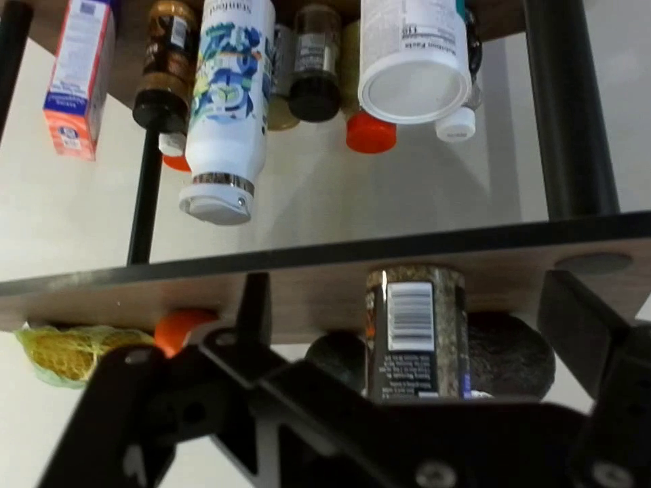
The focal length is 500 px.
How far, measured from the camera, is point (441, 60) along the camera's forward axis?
0.427 m

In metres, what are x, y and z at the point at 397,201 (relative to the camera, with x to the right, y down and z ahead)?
(0.101, -0.060, 0.703)

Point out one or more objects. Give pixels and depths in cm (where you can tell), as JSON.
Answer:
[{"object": "bottle", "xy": [415, 333], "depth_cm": 23.7}, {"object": "net bag", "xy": [76, 349]}]

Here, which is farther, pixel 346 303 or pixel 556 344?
pixel 346 303

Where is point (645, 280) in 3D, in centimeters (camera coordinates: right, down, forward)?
(16.7, 1.9, 26.4)

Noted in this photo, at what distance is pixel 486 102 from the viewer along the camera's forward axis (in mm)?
681

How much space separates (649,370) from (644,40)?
0.689m

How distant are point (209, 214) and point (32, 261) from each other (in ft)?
2.279

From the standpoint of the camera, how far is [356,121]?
52.3 centimetres

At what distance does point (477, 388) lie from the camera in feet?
1.089

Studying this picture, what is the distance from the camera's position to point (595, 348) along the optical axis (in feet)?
0.431

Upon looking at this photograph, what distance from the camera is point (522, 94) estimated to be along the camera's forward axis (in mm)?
665

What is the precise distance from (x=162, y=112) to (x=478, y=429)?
0.501 meters

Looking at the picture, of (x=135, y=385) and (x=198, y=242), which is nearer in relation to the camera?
(x=135, y=385)

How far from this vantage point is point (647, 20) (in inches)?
24.88

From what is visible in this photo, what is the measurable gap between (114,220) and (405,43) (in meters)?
0.685

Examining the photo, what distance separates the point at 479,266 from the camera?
0.822 ft

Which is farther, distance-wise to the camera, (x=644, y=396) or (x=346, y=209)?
(x=346, y=209)
